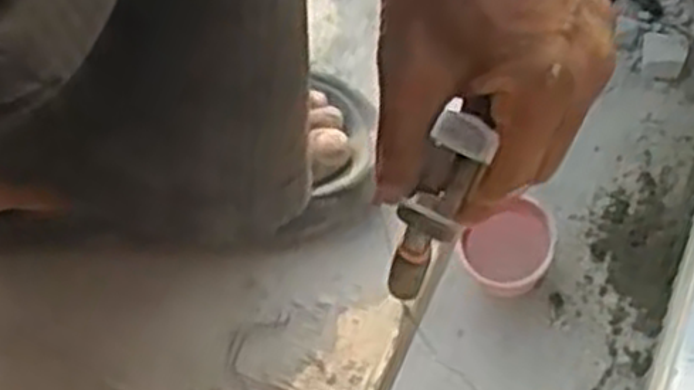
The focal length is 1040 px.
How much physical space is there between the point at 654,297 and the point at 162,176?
7.693 feet

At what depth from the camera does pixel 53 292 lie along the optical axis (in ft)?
1.939

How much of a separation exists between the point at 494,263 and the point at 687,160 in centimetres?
68.0

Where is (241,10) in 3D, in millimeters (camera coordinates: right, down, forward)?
(-34, -61, 357)

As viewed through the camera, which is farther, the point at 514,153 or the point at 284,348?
the point at 284,348

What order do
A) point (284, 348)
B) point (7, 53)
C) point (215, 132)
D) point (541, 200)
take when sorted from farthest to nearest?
point (541, 200)
point (284, 348)
point (215, 132)
point (7, 53)

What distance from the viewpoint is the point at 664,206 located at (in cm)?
275.6

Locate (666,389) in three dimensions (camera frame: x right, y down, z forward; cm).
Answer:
(49.2, 30.0, 155.5)

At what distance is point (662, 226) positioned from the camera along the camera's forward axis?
8.842ft

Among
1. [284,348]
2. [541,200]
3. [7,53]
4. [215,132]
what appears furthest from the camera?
[541,200]

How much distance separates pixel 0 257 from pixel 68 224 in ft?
0.134

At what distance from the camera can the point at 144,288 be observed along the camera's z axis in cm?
58.3

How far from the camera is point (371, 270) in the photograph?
0.582 meters

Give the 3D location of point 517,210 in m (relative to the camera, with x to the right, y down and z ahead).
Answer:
(0.431, 0.038, 2.613)

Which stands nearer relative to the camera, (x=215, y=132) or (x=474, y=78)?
(x=474, y=78)

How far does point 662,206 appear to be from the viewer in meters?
2.758

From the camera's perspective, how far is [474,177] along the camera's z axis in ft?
1.196

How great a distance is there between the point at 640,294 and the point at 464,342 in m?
0.479

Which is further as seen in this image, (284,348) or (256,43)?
(284,348)

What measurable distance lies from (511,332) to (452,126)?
2.335 metres

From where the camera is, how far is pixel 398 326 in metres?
0.561

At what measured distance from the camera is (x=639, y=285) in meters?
2.631

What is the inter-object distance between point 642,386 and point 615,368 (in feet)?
0.286
